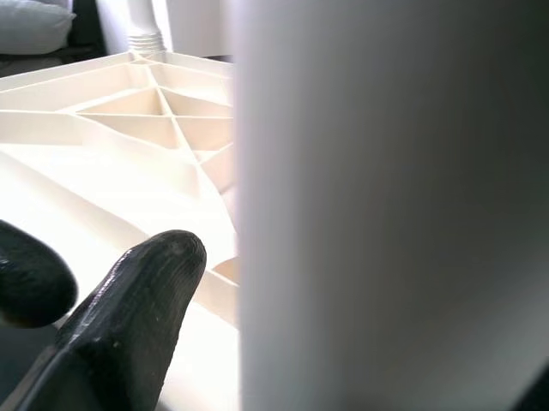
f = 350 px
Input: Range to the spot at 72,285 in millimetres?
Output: 88 millimeters
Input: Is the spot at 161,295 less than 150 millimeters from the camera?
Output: yes
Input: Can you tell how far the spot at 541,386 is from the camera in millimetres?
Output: 77 millimeters
